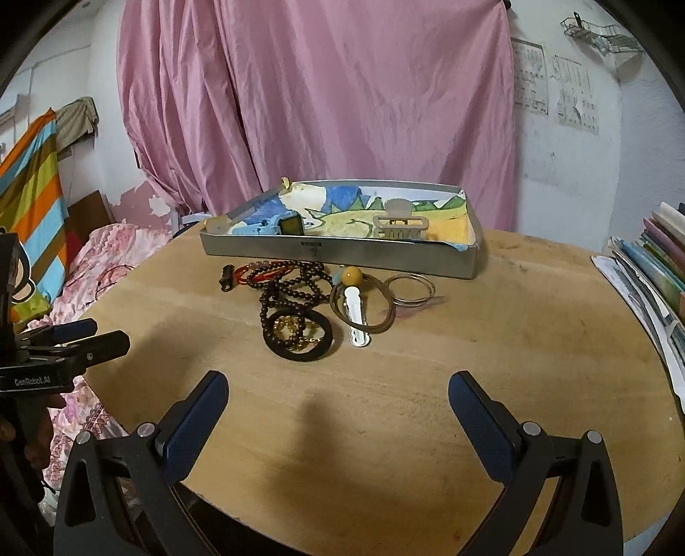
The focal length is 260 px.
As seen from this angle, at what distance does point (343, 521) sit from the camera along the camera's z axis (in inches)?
3.72

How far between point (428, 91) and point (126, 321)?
2.977ft

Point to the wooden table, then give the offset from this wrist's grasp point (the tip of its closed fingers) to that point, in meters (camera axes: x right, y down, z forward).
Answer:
[428, 385], offset (0.056, 0.019, 0.025)

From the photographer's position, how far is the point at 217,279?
0.286 meters

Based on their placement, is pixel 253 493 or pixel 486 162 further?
pixel 486 162

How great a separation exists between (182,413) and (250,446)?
7.9cm

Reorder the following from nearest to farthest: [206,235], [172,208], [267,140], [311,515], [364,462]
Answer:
1. [311,515]
2. [364,462]
3. [206,235]
4. [267,140]
5. [172,208]

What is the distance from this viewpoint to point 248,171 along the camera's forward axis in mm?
831

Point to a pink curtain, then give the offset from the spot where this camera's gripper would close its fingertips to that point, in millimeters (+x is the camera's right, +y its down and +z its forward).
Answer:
(320,94), offset (-62, -744, 583)

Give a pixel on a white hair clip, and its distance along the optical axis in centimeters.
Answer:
(357, 317), 20.4 centimeters

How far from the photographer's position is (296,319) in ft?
0.681

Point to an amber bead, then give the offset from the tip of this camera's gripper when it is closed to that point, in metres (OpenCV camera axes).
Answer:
[352,276], offset (0.010, -0.055, 0.093)

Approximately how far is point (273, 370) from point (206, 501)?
4.05 inches

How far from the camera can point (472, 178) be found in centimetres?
70.6

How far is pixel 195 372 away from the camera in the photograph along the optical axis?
0.585ft

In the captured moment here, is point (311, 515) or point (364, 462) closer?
point (311, 515)

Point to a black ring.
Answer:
[297, 334]

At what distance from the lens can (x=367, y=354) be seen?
0.592ft

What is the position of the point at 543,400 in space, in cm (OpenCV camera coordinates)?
(13.6, 6.8, 12.5)

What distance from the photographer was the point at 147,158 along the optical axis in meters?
0.970

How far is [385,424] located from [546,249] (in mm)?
325

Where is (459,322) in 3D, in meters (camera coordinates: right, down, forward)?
(0.096, 0.019, 0.194)

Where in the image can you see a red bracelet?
[241,271]
